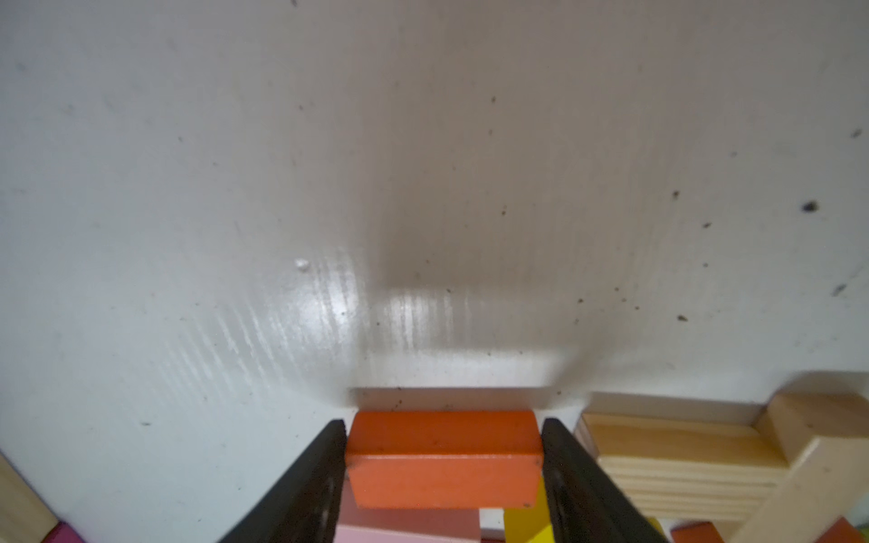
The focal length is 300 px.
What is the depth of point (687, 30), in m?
0.06
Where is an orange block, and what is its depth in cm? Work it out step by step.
Position in the image: (423, 459)
Edge pixels: (346, 460), (542, 459)
Size in pixels = sqrt((542 - 346)**2 + (460 - 459)**2) = 196 px
Physical size ~ 5.8 cm
Depth = focal length * physical size / size in pixels = 300 * 5.8 / 196 = 8.9 cm
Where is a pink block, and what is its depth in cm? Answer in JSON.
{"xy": [363, 525], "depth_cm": 10.8}
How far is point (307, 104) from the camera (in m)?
0.07
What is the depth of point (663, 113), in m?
0.07
